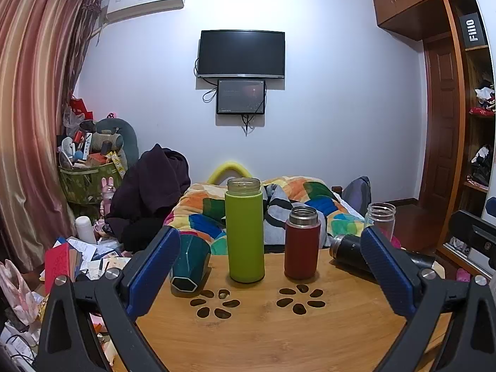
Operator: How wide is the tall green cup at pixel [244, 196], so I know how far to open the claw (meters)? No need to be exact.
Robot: 0.06m
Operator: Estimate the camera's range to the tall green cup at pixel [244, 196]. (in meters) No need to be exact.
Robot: 0.33m
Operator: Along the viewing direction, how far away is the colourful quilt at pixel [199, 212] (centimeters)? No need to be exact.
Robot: 85cm
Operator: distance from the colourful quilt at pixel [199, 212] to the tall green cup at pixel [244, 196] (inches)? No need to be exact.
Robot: 24in
